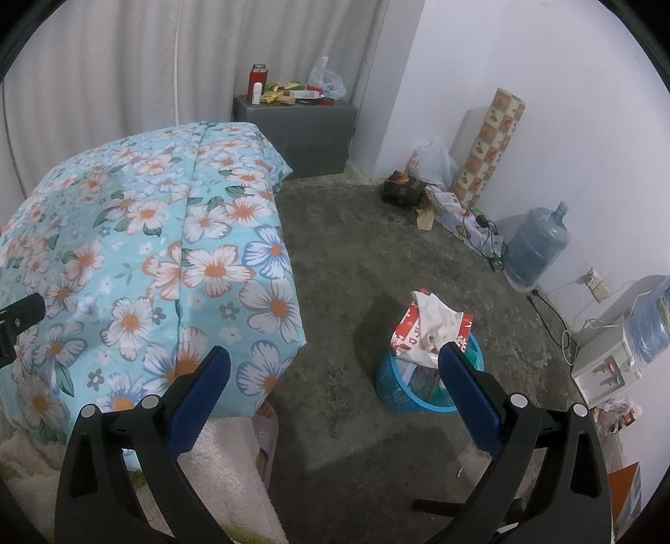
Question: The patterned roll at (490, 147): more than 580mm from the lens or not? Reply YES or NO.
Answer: YES

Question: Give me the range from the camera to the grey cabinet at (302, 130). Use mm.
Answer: 1019mm

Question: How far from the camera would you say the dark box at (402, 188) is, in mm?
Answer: 1169mm

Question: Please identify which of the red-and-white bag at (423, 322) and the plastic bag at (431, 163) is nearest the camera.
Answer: The red-and-white bag

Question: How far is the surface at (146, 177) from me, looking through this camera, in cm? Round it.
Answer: 30cm

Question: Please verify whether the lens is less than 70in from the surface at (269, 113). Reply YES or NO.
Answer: YES

